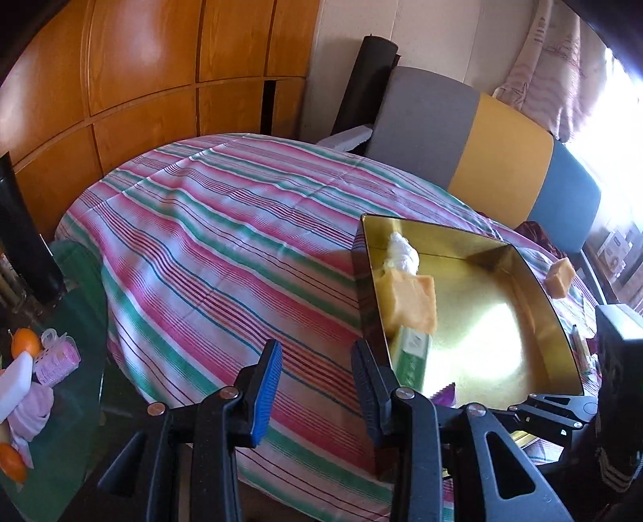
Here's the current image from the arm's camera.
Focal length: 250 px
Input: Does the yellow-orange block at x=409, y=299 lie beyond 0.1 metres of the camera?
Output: Yes.
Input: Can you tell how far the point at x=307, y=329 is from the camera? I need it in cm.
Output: 23.0 centimetres, roughly.
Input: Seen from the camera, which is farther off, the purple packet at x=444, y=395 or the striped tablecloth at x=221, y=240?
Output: The striped tablecloth is the more distant one.
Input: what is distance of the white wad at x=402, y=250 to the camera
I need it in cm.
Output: I'd estimate 27.0 centimetres.
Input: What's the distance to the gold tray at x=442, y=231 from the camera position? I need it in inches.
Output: Close to 11.7 inches.
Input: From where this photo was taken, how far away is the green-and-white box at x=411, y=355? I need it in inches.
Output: That's 7.3 inches.
